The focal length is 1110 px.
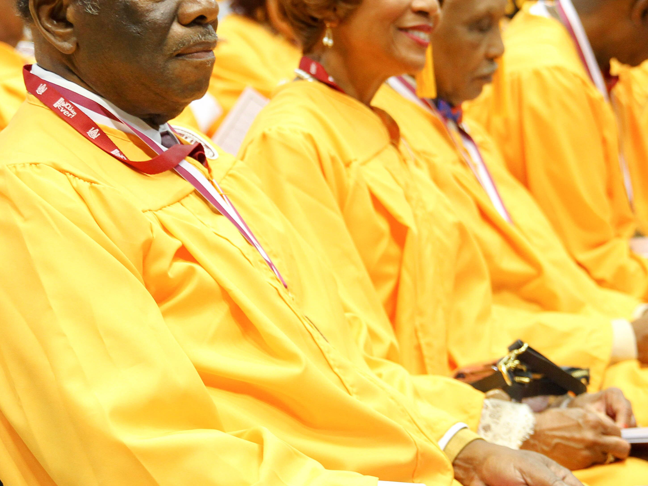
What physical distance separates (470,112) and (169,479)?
2.56 metres

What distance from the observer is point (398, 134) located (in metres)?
2.89

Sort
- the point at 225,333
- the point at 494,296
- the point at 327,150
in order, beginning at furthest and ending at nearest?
the point at 494,296 → the point at 327,150 → the point at 225,333

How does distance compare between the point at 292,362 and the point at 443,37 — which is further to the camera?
the point at 443,37

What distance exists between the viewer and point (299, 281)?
2.14 m

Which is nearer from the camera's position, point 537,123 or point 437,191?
point 437,191

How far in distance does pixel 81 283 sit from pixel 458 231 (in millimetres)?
1387

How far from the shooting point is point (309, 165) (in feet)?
8.30

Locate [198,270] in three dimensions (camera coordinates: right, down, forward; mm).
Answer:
(-205, 45, 1830)

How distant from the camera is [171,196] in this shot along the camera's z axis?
189 centimetres

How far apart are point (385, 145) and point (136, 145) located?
98cm

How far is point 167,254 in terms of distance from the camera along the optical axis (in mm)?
1803

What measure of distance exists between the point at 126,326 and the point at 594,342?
1632 mm

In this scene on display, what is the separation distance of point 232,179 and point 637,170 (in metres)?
2.23

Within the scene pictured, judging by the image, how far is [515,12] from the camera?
25.3ft

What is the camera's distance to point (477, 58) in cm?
328

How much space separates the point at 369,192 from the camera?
266 cm

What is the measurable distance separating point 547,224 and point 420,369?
930mm

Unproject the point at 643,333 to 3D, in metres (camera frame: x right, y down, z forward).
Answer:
(0.87, 0.25, 3.02)

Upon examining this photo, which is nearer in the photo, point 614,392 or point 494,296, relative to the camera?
point 614,392

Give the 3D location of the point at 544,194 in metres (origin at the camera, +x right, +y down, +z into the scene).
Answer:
(0.71, -0.16, 3.57)

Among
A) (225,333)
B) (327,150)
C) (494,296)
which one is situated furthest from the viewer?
(494,296)

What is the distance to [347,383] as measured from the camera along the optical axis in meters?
2.00
